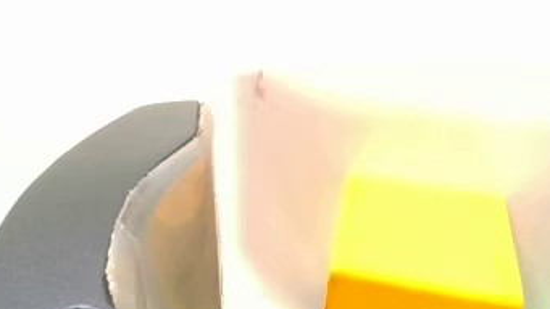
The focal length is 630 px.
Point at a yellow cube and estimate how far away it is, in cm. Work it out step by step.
Position in the image: (425, 293)
Edge pixels: (331, 267), (522, 298)
Span in pixels = √((522 - 331)² + (298 - 267)²) = 193 px
True span ≈ 3.9 cm
Distance from the camera = focal length · true span / span in pixels = 630 · 3.9 / 193 = 12.7 cm
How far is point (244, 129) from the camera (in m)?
0.17
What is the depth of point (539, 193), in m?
0.16
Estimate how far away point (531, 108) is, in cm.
14.7
